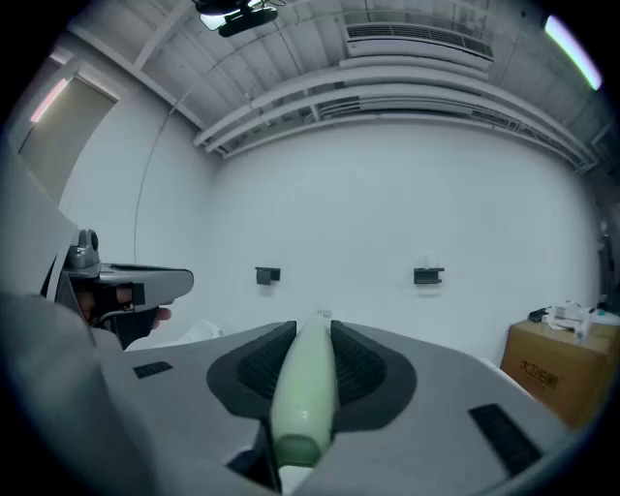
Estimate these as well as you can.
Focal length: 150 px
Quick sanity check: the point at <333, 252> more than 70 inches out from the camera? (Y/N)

N

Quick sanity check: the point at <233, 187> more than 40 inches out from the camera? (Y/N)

Y

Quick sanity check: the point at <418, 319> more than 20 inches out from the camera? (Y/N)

Y

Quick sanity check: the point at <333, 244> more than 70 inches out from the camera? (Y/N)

N

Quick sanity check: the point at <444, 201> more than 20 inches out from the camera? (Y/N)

Y

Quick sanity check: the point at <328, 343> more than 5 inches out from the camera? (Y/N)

N

